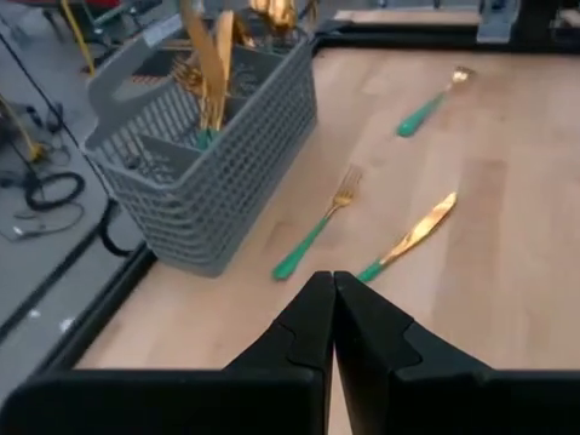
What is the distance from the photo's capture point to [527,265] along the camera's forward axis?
36.3 cm

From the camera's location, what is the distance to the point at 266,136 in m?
0.45

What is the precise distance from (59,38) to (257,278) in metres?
4.13

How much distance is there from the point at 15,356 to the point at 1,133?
1565 mm

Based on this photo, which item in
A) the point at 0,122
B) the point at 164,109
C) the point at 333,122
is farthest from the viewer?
the point at 0,122

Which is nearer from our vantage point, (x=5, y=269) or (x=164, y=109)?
(x=164, y=109)

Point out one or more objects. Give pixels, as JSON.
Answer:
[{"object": "grey mesh caddy", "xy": [210, 141]}]

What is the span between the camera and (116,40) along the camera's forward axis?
3280mm

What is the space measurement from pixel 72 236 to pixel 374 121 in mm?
1679

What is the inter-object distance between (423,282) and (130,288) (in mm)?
307

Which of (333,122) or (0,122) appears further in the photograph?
(0,122)

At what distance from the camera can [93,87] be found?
1.119 feet

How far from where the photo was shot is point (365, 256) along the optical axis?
1.322 feet

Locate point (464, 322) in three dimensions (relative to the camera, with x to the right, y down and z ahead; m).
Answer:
(0.152, 0.092, 0.334)

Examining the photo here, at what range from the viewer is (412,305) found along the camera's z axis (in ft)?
1.17

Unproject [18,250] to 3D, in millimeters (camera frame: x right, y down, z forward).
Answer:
(-1228, 148, 1794)

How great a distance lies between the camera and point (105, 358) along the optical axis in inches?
15.00

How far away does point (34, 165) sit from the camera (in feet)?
7.41
